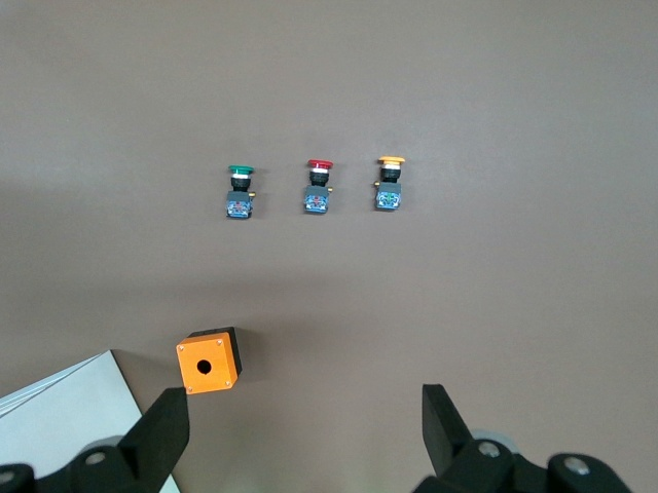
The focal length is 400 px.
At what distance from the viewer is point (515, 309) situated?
630mm

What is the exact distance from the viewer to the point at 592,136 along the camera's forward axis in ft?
1.96

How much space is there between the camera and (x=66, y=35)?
0.60 m

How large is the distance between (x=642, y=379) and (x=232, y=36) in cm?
84.2

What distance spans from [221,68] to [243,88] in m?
0.04

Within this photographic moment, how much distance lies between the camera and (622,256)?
0.62 metres

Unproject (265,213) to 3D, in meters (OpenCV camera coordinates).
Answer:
(-0.103, -0.055, 0.625)

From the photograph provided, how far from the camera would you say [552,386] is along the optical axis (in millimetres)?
642

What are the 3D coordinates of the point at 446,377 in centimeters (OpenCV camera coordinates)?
(18.7, 21.1, 64.5)

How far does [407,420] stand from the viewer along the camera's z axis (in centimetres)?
65.5

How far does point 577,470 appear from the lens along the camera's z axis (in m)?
0.09

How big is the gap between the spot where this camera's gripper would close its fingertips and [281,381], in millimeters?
521

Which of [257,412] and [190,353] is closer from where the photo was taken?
[190,353]

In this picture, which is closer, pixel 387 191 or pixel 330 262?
pixel 387 191

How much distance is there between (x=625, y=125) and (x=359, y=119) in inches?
15.84

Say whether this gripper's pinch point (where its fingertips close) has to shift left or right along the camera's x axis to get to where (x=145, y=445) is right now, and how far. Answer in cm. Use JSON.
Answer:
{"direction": "left", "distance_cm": 4.3}

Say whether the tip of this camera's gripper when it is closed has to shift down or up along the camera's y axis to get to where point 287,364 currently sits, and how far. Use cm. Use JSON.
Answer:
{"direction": "down", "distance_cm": 13.0}

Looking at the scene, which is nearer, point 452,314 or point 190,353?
point 190,353

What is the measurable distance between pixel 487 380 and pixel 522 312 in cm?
12.4

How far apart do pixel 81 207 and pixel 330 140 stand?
41.2cm

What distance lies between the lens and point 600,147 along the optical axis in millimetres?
600

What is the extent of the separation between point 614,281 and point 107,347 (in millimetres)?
826

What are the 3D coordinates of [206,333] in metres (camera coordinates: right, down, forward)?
(-0.203, 0.138, 0.644)

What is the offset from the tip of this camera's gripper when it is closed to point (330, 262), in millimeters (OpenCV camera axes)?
(9, -37, 467)

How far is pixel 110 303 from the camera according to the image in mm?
647
